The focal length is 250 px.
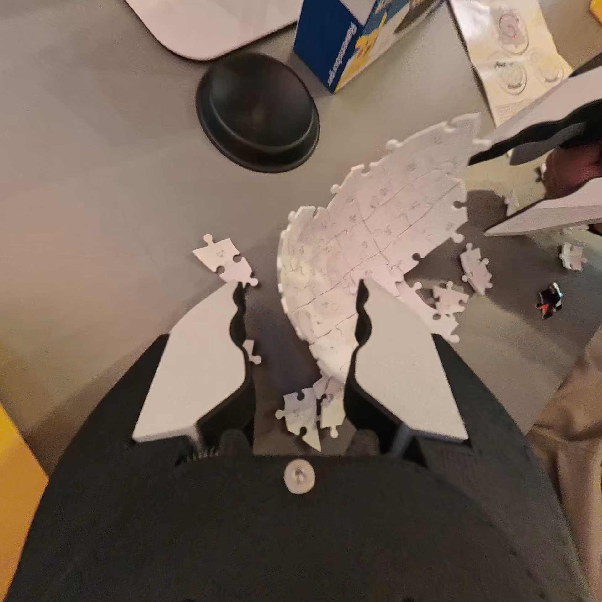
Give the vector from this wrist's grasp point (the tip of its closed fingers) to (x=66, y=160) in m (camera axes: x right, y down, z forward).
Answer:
(-0.141, -0.074, 0.009)

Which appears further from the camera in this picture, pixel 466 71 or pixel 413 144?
pixel 466 71

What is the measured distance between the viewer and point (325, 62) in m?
0.19

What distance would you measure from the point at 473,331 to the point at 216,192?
24.0 cm

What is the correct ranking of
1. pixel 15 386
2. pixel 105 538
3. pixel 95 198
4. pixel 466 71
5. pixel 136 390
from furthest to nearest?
pixel 466 71 → pixel 95 198 → pixel 15 386 → pixel 136 390 → pixel 105 538

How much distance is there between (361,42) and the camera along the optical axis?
6.91 inches

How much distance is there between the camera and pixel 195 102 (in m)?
0.18

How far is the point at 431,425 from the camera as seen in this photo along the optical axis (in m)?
0.06

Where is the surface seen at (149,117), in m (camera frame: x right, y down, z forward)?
(-0.101, -0.122, 0.168)

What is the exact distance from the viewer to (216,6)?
0.19 m

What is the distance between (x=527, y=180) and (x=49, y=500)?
0.40m

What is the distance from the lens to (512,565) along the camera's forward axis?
0.128ft

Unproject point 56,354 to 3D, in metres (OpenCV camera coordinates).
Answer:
(-0.136, 0.030, 0.140)

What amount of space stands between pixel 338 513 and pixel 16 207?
21.4 centimetres

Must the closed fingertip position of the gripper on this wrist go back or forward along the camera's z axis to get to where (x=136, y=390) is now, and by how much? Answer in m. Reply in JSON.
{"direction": "back", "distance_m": 0.073}

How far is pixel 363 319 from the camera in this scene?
9.8cm

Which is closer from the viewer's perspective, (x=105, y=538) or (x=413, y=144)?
(x=105, y=538)

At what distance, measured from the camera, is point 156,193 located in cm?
16.4

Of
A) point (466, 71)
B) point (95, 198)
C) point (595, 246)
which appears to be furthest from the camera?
point (595, 246)

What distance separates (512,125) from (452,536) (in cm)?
20.4

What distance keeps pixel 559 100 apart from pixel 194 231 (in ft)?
0.75

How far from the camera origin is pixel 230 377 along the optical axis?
7.3 centimetres

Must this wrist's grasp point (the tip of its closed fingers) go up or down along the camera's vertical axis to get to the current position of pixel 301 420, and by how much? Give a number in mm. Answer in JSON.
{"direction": "down", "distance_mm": 92}

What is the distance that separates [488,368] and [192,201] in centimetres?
27.7

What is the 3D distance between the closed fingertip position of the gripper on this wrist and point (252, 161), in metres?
0.10

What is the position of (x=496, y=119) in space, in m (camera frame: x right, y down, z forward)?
(0.203, -0.188, 0.261)

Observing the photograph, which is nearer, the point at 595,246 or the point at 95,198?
the point at 95,198
